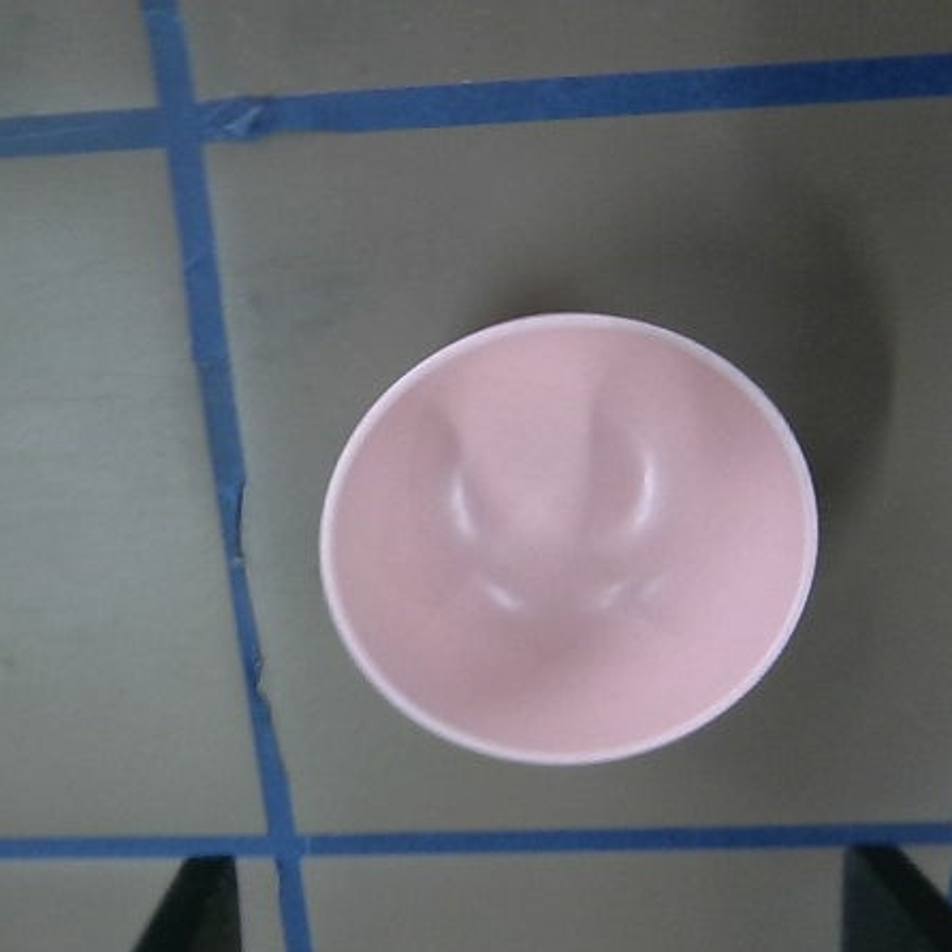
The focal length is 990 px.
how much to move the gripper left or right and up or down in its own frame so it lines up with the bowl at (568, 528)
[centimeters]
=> right by 1.9, up by 4.0
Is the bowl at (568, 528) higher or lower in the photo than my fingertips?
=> higher
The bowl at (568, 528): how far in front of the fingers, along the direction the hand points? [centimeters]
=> 13.8
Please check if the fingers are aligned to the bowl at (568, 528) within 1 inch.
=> no
